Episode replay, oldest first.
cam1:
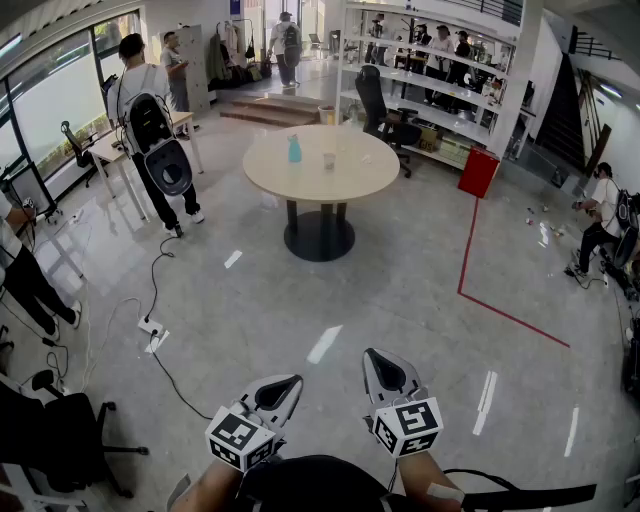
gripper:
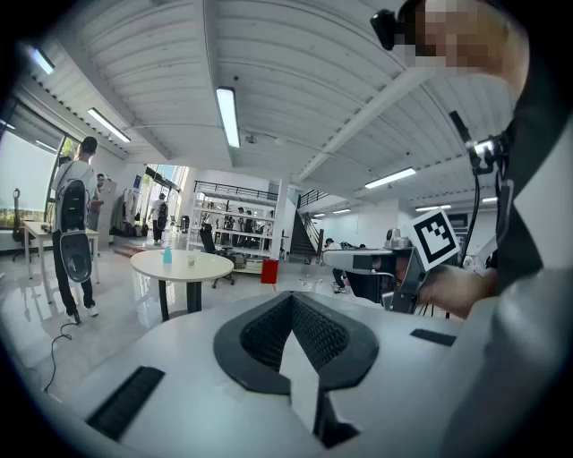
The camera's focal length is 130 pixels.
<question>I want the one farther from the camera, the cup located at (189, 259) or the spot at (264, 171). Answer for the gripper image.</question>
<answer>It would be the spot at (264, 171).</answer>
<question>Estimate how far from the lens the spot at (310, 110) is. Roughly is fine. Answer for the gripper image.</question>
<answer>The spot at (310, 110) sits about 153 cm away.</answer>
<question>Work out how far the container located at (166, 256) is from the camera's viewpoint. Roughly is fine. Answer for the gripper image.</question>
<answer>Its depth is about 91 cm.</answer>
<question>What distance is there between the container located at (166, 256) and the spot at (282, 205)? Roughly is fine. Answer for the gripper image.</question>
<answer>286 cm</answer>
